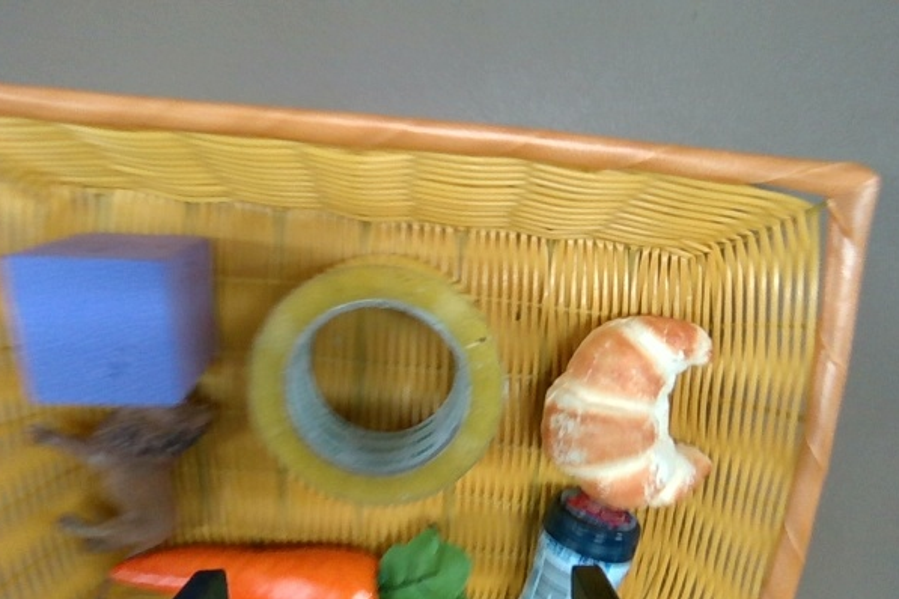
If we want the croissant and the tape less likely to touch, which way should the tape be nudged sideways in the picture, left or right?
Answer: left
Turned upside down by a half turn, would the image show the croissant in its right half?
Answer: no
